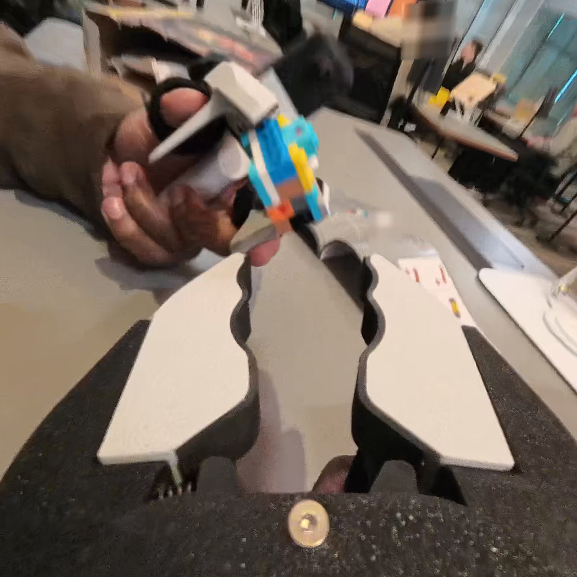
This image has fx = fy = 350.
the grey counter at pixel 5,314 distance from viewpoint ... 8 inches
closer to camera (pixel 448,253 vs pixel 308,477) ... pixel 308,477
pixel 450,393 vs pixel 566,331 farther ... pixel 566,331
depth of pixel 16,224 ... 10 inches
viewer distance to pixel 354,156 ... 24 inches
pixel 238,173 depth value ... 6 inches
the grey counter at pixel 5,314 ↔ pixel 448,253 distance ... 18 inches
